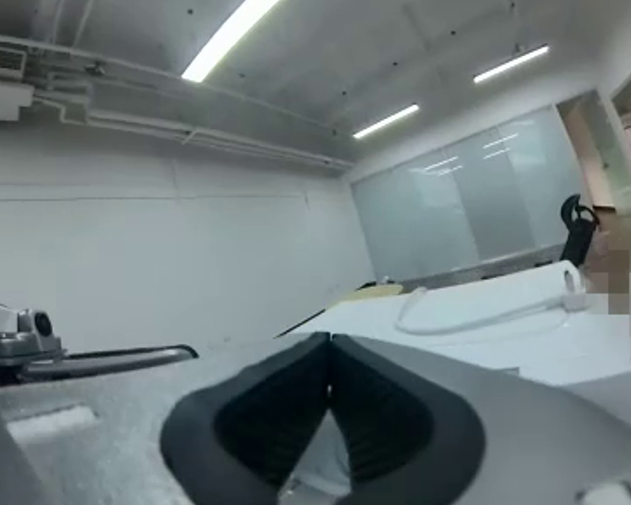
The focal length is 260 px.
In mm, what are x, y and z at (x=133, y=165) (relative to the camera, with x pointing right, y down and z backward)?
(-2052, -906, -2519)

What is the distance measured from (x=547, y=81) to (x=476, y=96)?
50.98 inches

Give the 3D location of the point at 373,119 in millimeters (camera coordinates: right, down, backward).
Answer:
(1152, -2637, -4727)

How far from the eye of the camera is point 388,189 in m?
5.055

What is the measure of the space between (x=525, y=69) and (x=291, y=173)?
4.548 metres

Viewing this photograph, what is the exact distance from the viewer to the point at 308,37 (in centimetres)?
254.0

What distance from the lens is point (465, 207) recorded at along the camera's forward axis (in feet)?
13.688

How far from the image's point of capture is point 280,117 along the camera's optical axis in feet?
13.338

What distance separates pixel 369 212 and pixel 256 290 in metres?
3.059

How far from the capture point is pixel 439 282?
451.8 centimetres

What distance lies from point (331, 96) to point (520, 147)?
3358 millimetres

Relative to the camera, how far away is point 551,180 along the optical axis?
3.195m

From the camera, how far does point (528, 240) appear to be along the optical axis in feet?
11.800

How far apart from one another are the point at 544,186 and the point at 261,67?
15.381ft

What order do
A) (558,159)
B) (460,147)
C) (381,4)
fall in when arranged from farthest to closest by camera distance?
(460,147)
(558,159)
(381,4)

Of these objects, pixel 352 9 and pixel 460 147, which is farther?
pixel 460 147

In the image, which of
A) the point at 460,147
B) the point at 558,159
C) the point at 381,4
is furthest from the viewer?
the point at 460,147

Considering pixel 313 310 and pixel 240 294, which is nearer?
pixel 240 294

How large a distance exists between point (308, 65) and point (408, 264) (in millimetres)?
3958

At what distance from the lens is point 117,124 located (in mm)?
2023

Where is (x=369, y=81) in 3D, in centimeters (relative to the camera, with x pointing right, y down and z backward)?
(89.5, -283.2, -373.0)

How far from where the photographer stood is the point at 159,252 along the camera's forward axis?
2617 mm
